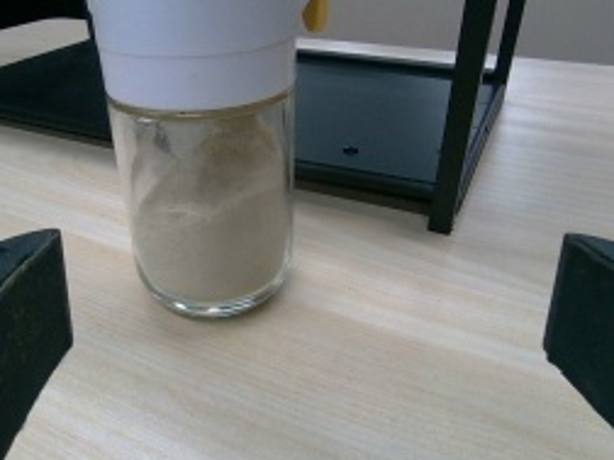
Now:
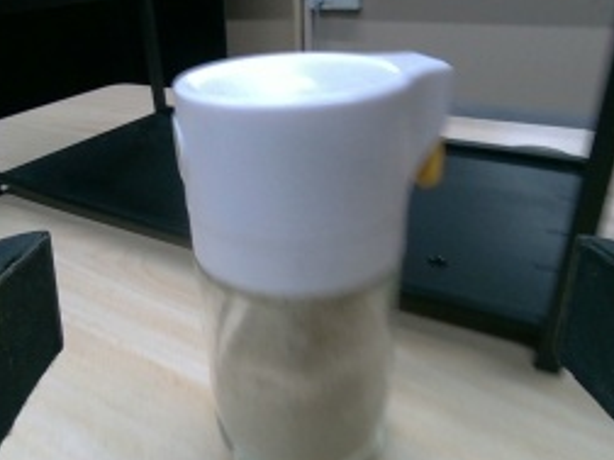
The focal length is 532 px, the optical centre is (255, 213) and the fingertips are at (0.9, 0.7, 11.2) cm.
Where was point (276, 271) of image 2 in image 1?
[177, 87]
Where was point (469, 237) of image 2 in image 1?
[378, 130]
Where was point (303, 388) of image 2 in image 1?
[209, 214]
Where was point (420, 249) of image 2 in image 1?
[335, 140]
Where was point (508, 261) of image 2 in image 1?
[411, 148]
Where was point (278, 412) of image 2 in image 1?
[188, 241]
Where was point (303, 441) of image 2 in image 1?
[211, 268]
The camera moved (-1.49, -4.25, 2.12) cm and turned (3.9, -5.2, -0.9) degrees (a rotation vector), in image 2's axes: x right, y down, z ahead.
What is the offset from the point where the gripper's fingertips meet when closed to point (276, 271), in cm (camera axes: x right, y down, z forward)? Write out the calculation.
In image 1: (177, 87)
Lens distortion: small
Corrected for the turn = (177, 87) rotated by (-3.9, 5.2, 0.9) degrees = (228, 125)
Shift in y = 125 - 271 = -146 px
Pixels from centre = 125 - 213 = -88 px
Depth = (focal length × move down - pixels from centre × move ahead) / shift = (532 × (-4.25) - (-88) × 2.12) / (-146) = (-2261 - (-186.56)) / (-146) = -2074.44 / (-146) = 14.2 cm
Right of the camera = (x - centre x) × depth / focal length = (276 - 255) × 14.2 / 532 = 0.6 cm
Down from the camera = (y - centre y) × depth / focal length = (271 - 213) × 14.2 / 532 = 1.5 cm
Offset = (right, down, depth) - fingertips = (0.6, 1.5, 14.2) - (0.9, 0.7, 11.2) = (-0.3, 0.8, 3.0) cm
Would the fingertips close on that exact spot? no
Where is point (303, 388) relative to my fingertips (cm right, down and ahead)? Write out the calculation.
In image 1: (209, 214)
Lens distortion: small
Corrected for the turn = (209, 214) rotated by (-3.9, 5.2, 0.9) degrees = (257, 250)
Shift in y = 250 - 388 = -138 px
Pixels from centre = 250 - 213 = 37 px
Depth = (focal length × move down - pixels from centre × move ahead) / shift = (532 × (-4.25) - 37 × 2.12) / (-138) = (-2261 - 78.44) / (-138) = -2339.44 / (-138) = 17.0 cm
Right of the camera = (x - centre x) × depth / focal length = (303 - 255) × 17.0 / 532 = 1.5 cm
Down from the camera = (y - centre y) × depth / focal length = (388 - 213) × 17.0 / 532 = 5.6 cm
Offset = (right, down, depth) - fingertips = (1.5, 5.6, 17.0) - (0.9, 0.7, 11.2) = (0.6, 4.9, 5.8) cm
Would the fingertips close on that exact spot? no
